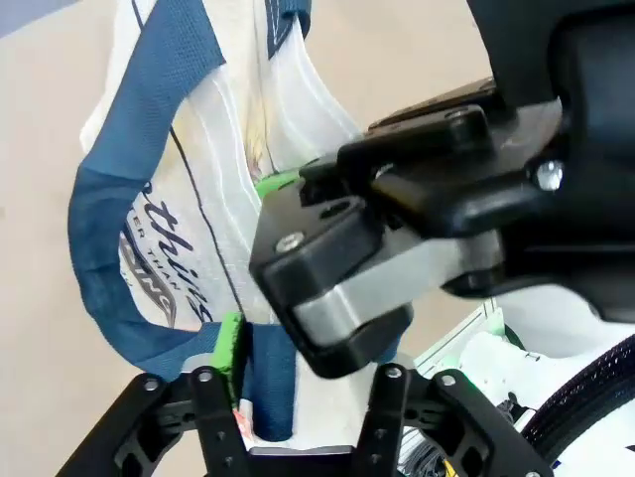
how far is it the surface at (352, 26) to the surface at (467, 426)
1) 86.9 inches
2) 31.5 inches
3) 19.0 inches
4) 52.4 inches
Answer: 3
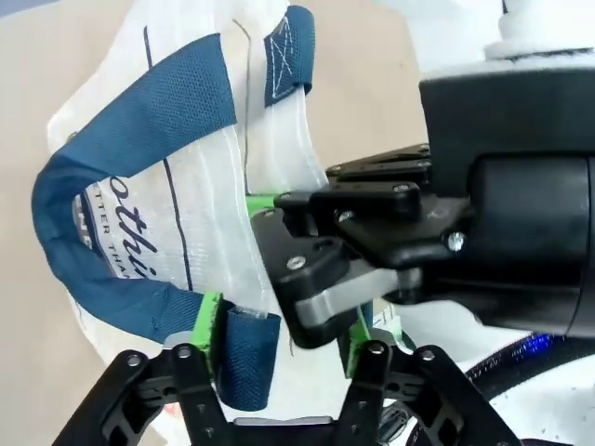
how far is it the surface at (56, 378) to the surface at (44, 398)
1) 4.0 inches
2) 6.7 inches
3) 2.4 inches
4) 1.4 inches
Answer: 4
